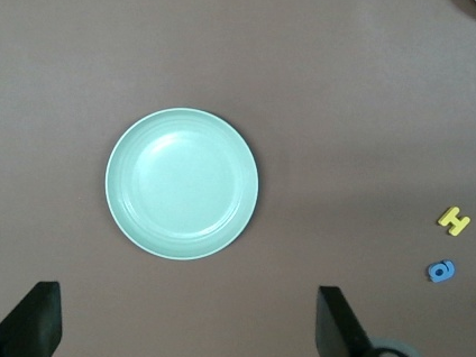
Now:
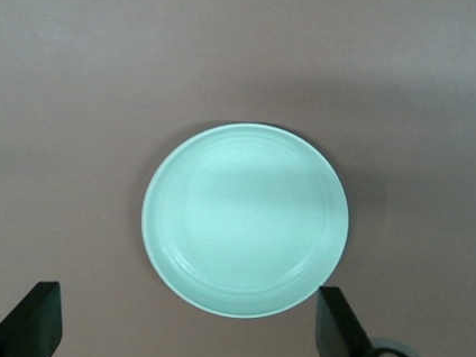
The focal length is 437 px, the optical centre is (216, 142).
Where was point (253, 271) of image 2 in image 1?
[196, 222]
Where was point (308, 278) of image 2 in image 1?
[235, 220]
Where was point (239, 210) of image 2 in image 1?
[178, 175]
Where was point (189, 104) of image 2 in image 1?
[131, 102]
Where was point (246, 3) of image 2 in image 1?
[162, 26]
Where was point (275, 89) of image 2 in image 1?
[191, 82]
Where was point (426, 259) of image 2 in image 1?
[328, 197]
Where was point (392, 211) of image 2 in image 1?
[294, 162]
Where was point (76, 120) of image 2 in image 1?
[52, 124]
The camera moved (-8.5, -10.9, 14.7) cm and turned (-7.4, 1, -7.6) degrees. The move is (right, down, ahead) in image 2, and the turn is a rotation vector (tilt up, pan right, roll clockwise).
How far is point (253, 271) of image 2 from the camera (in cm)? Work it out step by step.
In image 1: (196, 222)
Lens distortion: small
Corrected for the turn = (196, 222) rotated by (7.4, -1, 7.6) degrees = (182, 161)
Shift in y = 161 - 271 = -110 px
Pixels from centre = 161 - 142 = 19 px
Depth = (focal length * move down - pixels from centre * move ahead) / shift = (437 * (-10.9) - 19 * 14.7) / (-110) = (-4763.3 - 279.3) / (-110) = -5042.6 / (-110) = 45.8 cm
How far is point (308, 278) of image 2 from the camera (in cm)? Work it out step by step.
In image 1: (235, 220)
Lens distortion: small
Corrected for the turn = (235, 220) rotated by (7.4, -1, 7.6) degrees = (221, 164)
Shift in y = 164 - 278 = -114 px
Pixels from centre = 164 - 142 = 22 px
Depth = (focal length * move down - pixels from centre * move ahead) / shift = (437 * (-10.9) - 22 * 14.7) / (-114) = (-4763.3 - 323.4) / (-114) = -5086.7 / (-114) = 44.6 cm
